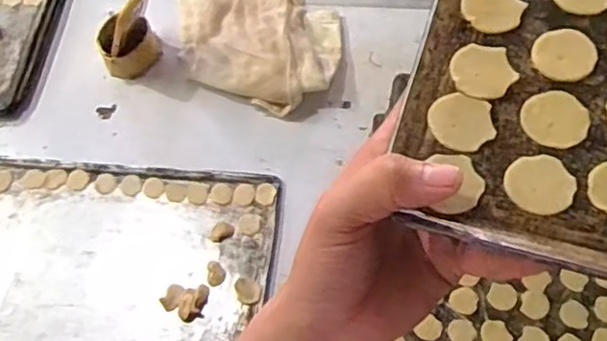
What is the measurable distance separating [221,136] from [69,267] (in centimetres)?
29.1

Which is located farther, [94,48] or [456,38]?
[94,48]

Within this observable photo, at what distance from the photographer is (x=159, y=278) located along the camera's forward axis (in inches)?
32.34

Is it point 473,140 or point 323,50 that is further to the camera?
point 323,50

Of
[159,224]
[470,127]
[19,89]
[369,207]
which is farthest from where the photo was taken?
[19,89]

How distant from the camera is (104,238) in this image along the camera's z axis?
86.3cm

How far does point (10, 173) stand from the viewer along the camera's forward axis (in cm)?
90.2

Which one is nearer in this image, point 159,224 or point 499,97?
point 499,97

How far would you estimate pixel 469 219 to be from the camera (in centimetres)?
28.6

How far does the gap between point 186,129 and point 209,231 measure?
18.9 centimetres

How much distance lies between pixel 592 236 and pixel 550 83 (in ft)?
0.27

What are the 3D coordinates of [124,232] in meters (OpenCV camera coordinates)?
(-0.244, 0.085, 0.861)

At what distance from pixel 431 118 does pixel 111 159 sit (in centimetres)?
71.2

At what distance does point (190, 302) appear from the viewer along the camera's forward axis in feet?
2.60

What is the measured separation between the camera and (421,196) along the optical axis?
0.901 feet

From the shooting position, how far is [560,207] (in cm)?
28.6

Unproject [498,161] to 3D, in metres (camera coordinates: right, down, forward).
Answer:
(0.094, -0.004, 0.301)

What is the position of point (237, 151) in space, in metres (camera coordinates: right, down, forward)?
(-0.103, -0.030, 0.990)

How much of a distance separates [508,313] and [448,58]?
18.24 inches

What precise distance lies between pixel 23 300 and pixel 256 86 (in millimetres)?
422

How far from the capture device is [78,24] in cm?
97.8

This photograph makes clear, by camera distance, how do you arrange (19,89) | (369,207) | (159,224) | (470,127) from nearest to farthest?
(369,207)
(470,127)
(159,224)
(19,89)

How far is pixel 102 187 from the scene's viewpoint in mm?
885
